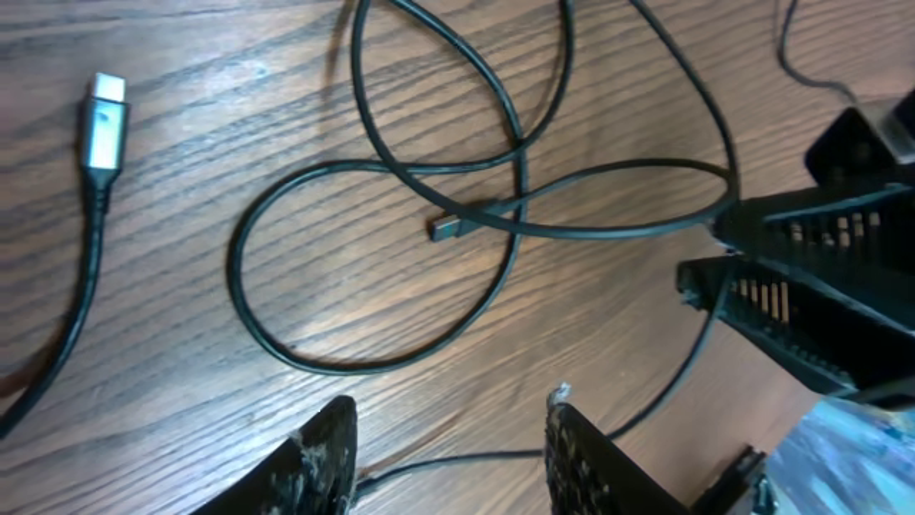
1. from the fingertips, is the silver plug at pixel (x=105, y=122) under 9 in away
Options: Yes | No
Yes
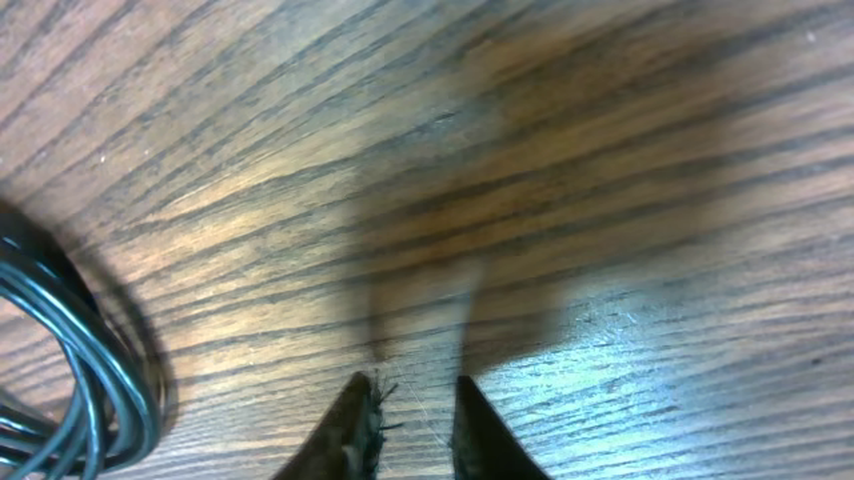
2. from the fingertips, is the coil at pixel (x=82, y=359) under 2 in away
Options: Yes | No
No
